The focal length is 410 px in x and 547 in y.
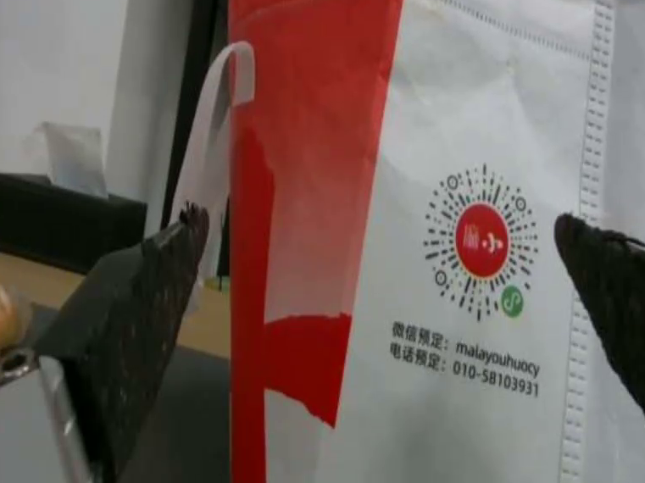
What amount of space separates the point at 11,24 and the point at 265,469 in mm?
901

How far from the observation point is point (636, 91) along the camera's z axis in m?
0.167

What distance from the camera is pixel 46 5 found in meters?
0.775

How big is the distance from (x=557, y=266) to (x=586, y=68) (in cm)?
6.9

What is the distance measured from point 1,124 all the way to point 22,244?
0.220 meters

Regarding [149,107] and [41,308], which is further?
[149,107]

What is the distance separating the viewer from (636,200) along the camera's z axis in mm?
161

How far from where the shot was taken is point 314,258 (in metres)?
0.172

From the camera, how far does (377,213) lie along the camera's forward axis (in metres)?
0.162

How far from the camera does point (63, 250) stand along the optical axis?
70.3cm

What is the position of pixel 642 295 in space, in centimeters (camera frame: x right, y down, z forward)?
(7.1, 0.9, 8.7)

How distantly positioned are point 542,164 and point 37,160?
87.7cm

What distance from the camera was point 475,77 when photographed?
6.62 inches

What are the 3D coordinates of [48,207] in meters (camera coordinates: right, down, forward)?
(-0.439, -0.042, 0.684)

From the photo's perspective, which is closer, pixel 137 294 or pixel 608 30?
pixel 137 294

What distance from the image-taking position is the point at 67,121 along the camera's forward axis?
788mm

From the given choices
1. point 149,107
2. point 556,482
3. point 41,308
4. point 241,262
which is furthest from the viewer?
point 149,107

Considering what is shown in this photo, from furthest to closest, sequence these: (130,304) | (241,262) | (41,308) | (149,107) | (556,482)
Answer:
(149,107) > (41,308) > (241,262) > (556,482) > (130,304)

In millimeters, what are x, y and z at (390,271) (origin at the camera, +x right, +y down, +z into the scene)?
(27, 9, 159)

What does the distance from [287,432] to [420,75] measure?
0.122 m

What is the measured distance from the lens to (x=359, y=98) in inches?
6.69

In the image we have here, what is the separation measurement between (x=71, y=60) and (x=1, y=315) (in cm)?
49.2
